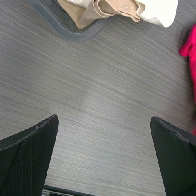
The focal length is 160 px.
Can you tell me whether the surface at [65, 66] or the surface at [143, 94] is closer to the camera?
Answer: Depth-wise, of the surface at [65, 66] and the surface at [143, 94], the nearer is the surface at [65, 66].
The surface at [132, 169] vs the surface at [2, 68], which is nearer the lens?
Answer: Comparing the surface at [132, 169] and the surface at [2, 68], the smaller distance from the camera belongs to the surface at [2, 68].
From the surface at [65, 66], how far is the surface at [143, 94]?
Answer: Straight-line distance, the surface at [65, 66] to the surface at [143, 94]: 0.187 m.
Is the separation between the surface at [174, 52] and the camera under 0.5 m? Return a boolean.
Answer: true
